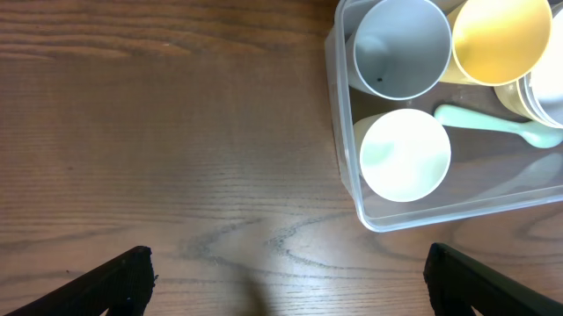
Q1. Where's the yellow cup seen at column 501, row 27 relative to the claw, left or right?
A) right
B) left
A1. A)

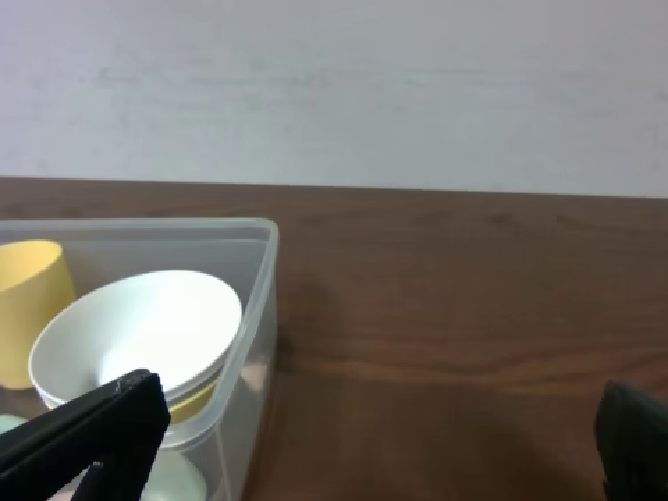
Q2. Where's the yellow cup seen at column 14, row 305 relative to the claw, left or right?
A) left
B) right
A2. A)

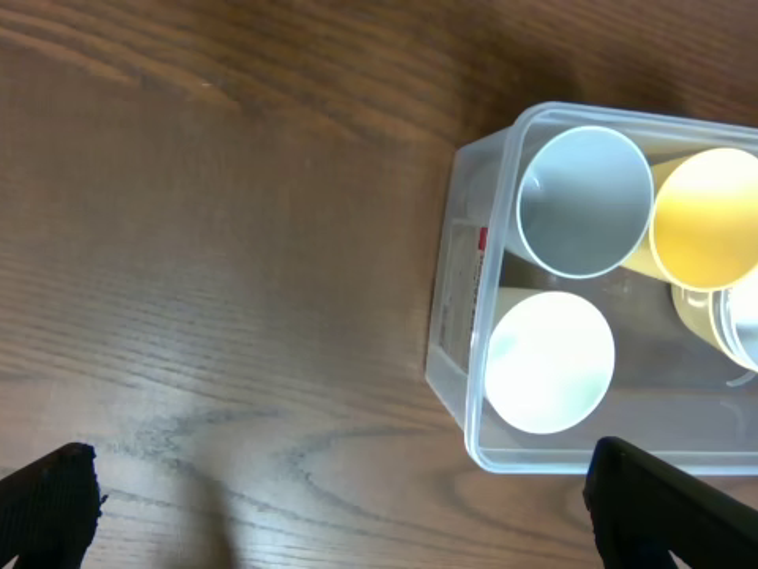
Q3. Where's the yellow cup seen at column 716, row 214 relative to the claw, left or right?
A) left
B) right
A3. B)

